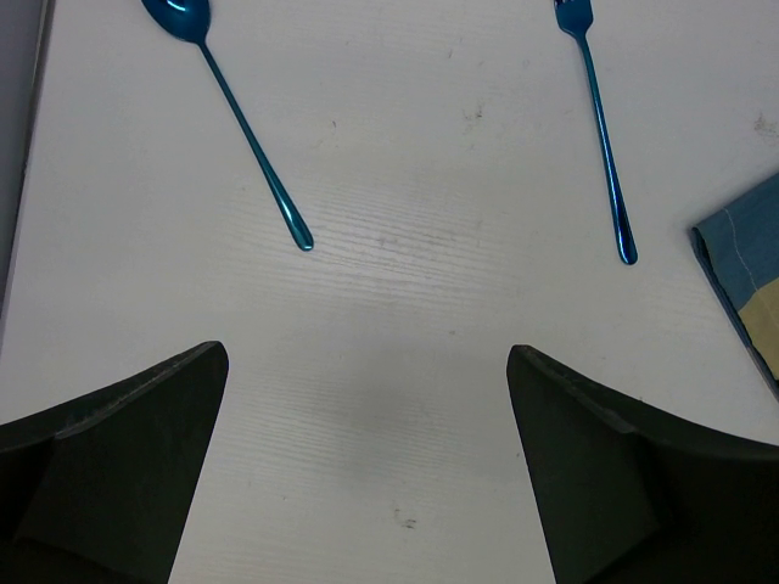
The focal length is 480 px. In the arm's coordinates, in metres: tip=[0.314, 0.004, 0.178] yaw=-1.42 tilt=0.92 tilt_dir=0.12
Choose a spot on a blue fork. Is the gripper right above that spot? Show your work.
Blue fork: pixel (603, 146)
Going straight down, the gripper lands at: (367, 335)
Gap right in the image: about 0.154 m
Gap up in the image: about 0.124 m
Image right, in the arm's axes = (cos(yaw), sin(yaw)) = (cos(-1.42), sin(-1.42)) = (0.150, -0.989)
Image up, in the arm's axes = (-sin(yaw), cos(yaw)) = (0.989, 0.150)
Move = gap right * image right + gap up * image up = 0.154 * (0.150, -0.989) + 0.124 * (0.989, 0.150) = (0.146, -0.134) m
Goal = tip + move = (0.314, 0.004) + (0.146, -0.134) = (0.460, -0.130) m
Length of the move = sqrt(0.146^2 + (-0.134)^2) = 0.198 m
Lined up (within 0.02 m)? 0.198 >= 0.02, so no
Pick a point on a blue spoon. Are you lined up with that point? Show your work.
Blue spoon: pixel (244, 122)
Going straight down, the gripper lands at: (367, 335)
Gap right in the image: about -0.082 m
Gap up in the image: about 0.140 m
Image right, in the arm's axes = (cos(yaw), sin(yaw)) = (cos(-1.42), sin(-1.42)) = (0.150, -0.989)
Image up, in the arm's axes = (-sin(yaw), cos(yaw)) = (0.989, 0.150)
Move = gap right * image right + gap up * image up = -0.082 * (0.150, -0.989) + 0.140 * (0.989, 0.150) = (0.126, 0.102) m
Goal = tip + move = (0.314, 0.004) + (0.126, 0.102) = (0.440, 0.106) m
Length of the move = sqrt(0.126^2 + 0.102^2) = 0.162 m
Lined up (within 0.02 m)? 0.162 >= 0.02, so no
